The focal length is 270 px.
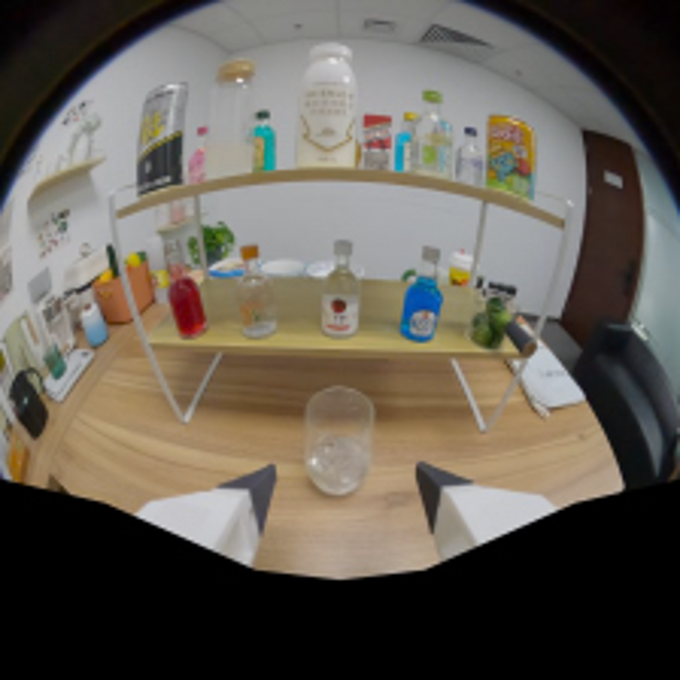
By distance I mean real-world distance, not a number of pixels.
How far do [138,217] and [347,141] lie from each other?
133.9 cm

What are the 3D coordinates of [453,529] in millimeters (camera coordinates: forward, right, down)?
(68, 40, 66)

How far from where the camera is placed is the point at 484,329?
0.864ft

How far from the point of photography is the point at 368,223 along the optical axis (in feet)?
6.113

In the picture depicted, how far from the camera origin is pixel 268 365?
1.595 feet

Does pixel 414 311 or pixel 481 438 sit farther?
pixel 481 438

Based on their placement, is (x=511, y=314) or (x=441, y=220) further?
(x=441, y=220)

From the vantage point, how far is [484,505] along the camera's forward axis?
6.8 centimetres

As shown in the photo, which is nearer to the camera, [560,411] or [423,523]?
[423,523]

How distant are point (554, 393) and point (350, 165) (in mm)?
532

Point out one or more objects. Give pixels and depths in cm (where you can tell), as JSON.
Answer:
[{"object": "snack bag", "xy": [511, 156], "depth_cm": 15.4}, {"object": "large white bottle", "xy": [329, 107]}, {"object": "dark can", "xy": [162, 138]}, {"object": "red label", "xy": [341, 292], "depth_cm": 25.0}, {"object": "clear glass tumbler", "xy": [338, 441]}, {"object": "black chair", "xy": [635, 396]}]

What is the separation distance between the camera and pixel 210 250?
1277mm

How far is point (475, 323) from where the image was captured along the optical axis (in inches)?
10.76

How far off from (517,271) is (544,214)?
96.06 inches

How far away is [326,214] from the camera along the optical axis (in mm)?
1825

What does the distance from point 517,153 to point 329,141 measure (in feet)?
0.565

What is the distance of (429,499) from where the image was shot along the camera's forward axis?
10.1 centimetres

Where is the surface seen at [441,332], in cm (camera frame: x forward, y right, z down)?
(29.7, 11.9, -1.1)
